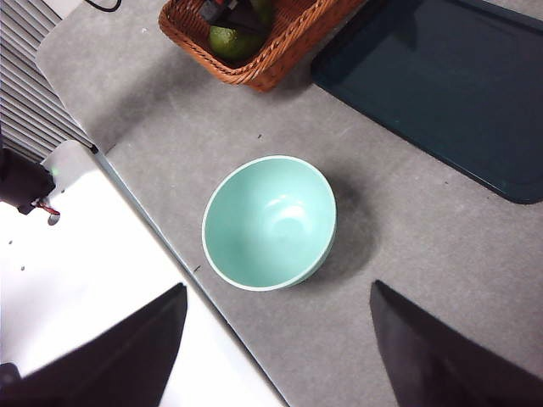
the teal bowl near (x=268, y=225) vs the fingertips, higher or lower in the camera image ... higher
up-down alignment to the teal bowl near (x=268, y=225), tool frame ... down by 3 inches
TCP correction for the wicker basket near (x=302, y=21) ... right by 1 inch, up by 4 inches
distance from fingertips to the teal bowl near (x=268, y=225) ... 10 inches
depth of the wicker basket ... 15 inches
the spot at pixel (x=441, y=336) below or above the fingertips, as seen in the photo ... below
